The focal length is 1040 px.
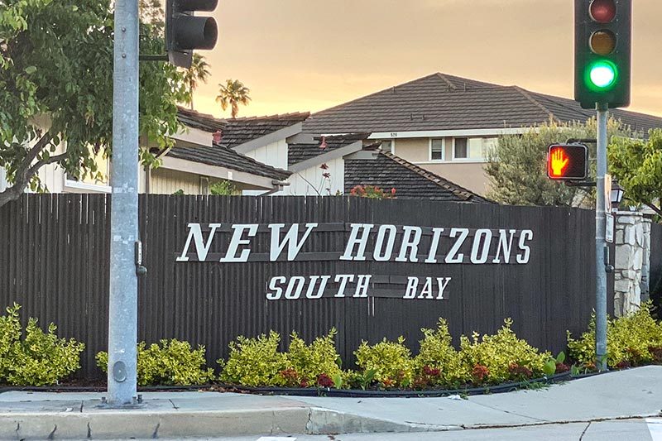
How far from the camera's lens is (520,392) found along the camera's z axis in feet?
40.6

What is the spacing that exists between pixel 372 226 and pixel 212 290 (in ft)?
6.92

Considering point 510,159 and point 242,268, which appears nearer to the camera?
point 242,268

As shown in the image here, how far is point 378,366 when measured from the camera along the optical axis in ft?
40.2

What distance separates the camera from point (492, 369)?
12789 mm

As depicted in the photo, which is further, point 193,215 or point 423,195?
point 423,195

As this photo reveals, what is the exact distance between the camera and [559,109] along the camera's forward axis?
48219 millimetres

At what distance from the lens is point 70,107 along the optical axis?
11500 millimetres

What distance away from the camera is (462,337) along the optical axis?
1323cm

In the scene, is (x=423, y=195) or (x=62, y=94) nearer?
(x=62, y=94)

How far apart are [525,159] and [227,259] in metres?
29.9

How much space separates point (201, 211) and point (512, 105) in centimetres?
3647

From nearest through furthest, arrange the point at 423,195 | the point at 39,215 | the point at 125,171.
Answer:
the point at 125,171 → the point at 39,215 → the point at 423,195

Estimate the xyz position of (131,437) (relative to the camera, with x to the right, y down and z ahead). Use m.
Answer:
(-1.79, 1.95, 9.33)

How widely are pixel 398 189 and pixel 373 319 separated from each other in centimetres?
2324

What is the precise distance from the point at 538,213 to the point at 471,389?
337 centimetres

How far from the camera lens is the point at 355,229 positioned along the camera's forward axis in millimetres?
12633

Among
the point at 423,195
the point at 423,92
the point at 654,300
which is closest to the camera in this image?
the point at 654,300

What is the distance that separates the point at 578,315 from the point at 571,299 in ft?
1.00

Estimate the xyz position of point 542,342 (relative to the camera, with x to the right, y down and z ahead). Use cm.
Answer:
(298, 172, 1459)

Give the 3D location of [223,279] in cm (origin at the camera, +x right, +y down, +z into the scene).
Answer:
(-128, 70, 1234)

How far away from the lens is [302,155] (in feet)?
103

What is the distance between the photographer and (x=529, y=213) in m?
14.5
